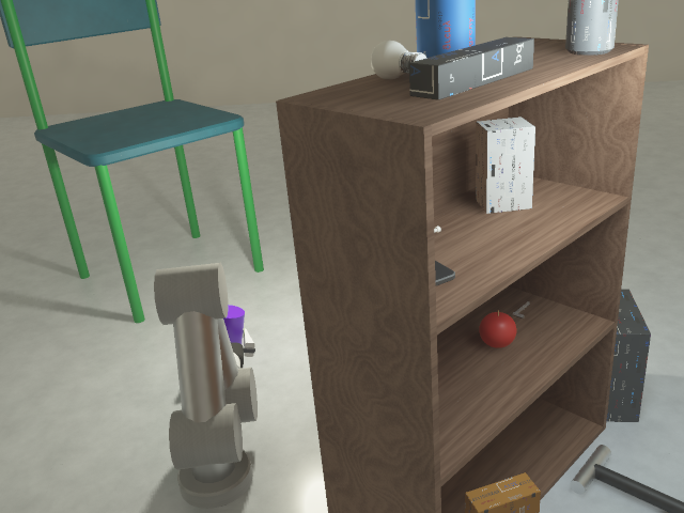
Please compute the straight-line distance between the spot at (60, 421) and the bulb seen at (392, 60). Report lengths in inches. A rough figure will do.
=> about 42 inches
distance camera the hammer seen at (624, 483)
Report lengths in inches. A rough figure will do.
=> about 44 inches
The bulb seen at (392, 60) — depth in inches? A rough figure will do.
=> about 33 inches
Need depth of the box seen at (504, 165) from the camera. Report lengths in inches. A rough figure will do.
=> about 40 inches
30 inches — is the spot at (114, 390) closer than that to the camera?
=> nope
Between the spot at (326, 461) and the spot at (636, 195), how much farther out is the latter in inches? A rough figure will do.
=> about 49 inches
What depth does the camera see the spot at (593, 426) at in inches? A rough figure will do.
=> about 49 inches
